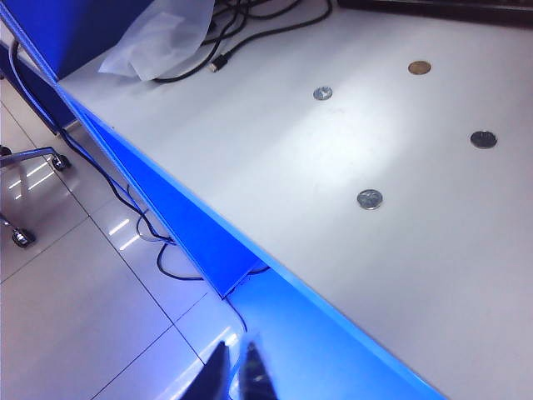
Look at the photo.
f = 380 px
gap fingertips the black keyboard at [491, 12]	41.8cm
